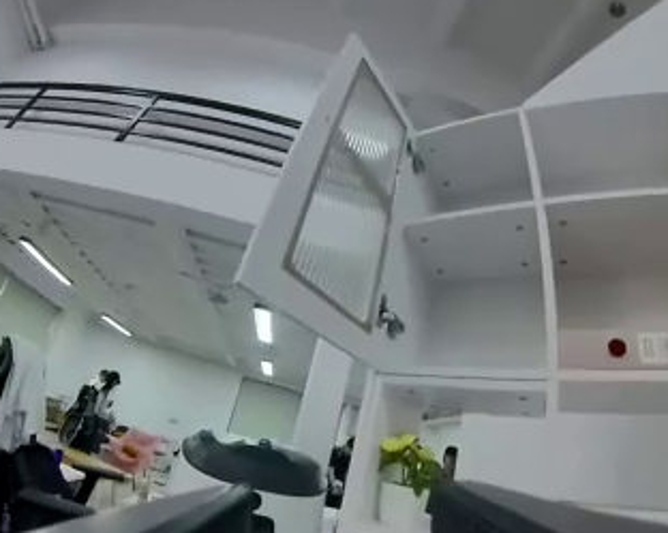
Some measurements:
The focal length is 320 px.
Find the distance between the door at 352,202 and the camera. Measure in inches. 21.1
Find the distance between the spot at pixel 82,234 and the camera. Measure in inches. 125.0
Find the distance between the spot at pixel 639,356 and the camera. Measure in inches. 12.2
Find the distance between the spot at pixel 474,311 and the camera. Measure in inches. 28.5
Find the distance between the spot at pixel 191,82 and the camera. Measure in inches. 124.8
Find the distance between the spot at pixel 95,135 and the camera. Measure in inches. 102.1
